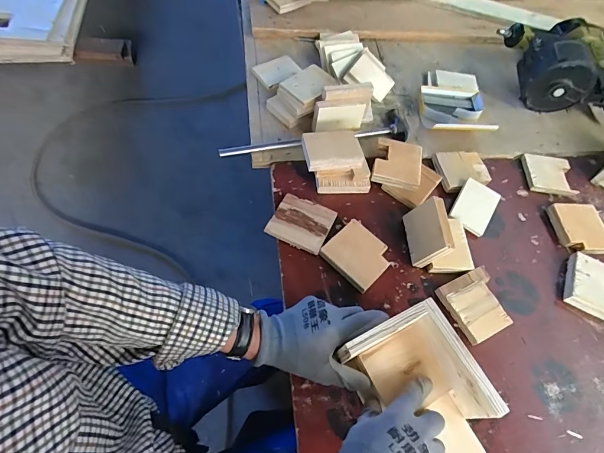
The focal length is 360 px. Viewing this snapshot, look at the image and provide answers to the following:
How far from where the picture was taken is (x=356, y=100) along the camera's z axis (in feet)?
2.14

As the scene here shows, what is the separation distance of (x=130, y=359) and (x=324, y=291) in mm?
265

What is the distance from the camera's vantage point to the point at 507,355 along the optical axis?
51.0cm

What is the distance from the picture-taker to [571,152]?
72.2 cm

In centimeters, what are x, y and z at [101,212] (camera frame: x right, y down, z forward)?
(-72.5, -5.0, 129.9)

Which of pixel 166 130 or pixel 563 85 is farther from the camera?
pixel 166 130

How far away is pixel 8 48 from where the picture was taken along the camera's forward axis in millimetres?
1121

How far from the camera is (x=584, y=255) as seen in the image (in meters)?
0.58

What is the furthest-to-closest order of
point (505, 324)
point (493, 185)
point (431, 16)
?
point (431, 16) > point (493, 185) > point (505, 324)

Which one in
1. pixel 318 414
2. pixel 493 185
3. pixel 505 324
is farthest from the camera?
pixel 493 185

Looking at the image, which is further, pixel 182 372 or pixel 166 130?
pixel 166 130

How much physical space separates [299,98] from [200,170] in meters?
0.85

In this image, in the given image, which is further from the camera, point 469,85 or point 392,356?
point 469,85

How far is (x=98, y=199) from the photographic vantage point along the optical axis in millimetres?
1295

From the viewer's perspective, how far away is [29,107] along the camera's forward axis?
128.2 cm

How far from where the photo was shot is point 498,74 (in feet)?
2.69

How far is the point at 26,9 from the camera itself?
1.15 meters

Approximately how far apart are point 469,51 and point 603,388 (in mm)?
721

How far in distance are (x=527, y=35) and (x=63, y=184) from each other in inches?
56.79

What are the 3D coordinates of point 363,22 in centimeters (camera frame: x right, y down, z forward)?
(14.3, -47.9, 84.3)

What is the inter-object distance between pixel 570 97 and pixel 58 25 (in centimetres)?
142.0

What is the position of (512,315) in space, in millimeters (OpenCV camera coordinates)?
(317, 134, 542)

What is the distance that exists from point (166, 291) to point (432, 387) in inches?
13.21
